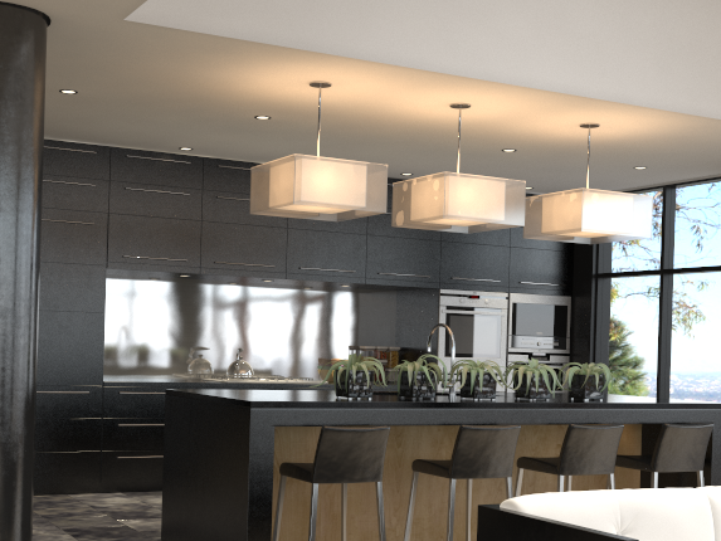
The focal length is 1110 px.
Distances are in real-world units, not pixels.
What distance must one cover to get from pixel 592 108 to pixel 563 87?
44 centimetres

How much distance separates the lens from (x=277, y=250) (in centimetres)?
865

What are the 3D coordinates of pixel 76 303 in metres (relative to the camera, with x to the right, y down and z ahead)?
(-2.03, 0.24, 7.84)

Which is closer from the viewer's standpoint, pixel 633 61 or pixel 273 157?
pixel 633 61

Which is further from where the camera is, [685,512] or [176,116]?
[176,116]

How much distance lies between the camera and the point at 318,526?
590 centimetres

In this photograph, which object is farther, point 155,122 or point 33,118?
point 155,122

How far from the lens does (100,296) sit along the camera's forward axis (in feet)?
26.0

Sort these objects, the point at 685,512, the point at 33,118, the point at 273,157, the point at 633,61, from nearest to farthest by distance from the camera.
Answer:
the point at 685,512
the point at 33,118
the point at 633,61
the point at 273,157

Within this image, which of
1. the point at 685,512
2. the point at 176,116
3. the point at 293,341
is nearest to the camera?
the point at 685,512

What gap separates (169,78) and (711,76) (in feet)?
10.3

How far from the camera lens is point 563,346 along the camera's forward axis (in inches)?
394

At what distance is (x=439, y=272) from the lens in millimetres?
9383

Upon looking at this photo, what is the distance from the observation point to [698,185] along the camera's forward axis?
9015mm

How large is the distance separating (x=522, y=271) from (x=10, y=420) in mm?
5971

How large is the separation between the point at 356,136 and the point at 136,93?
1684mm

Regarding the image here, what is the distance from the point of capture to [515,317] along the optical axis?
976cm

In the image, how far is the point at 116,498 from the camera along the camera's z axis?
7626 mm

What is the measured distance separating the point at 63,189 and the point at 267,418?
341 cm

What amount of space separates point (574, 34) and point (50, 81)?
286 centimetres

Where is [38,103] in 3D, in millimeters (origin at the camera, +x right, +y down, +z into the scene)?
(-1394, -719, 4817)

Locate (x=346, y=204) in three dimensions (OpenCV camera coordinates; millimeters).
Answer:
(-73, -336, 5756)

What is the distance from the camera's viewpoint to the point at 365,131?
7.30 m
